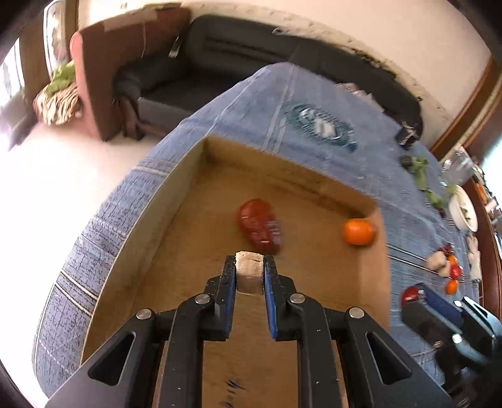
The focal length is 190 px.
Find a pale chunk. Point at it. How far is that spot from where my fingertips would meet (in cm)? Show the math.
Where the fingertips would meet: pixel (249, 261), depth: about 13.1 cm
Pale chunk: pixel (249, 274), depth: about 10.3 cm
Ahead = object depth - fingertip depth = 10.3 - 13.1 = -2.8 cm
Right of the fingertips: about 0.0 cm
Down from the fingertips: about 0.0 cm
Distance = sqrt(ahead^2 + right^2 + down^2) = sqrt((-2.8)^2 + 0.0^2 + 0.0^2) = 2.8 cm
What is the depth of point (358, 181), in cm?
24.9
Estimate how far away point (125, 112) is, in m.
0.982
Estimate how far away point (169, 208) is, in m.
0.154
